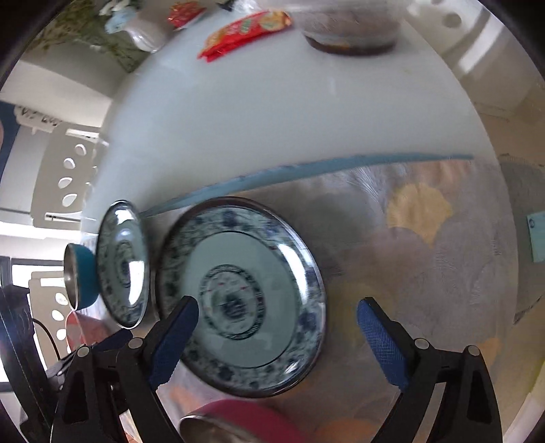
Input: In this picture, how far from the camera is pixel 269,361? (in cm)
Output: 16.5 centimetres, roughly.
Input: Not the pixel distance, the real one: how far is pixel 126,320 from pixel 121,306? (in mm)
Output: About 27 millimetres apart.
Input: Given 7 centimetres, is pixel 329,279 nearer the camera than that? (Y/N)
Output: N
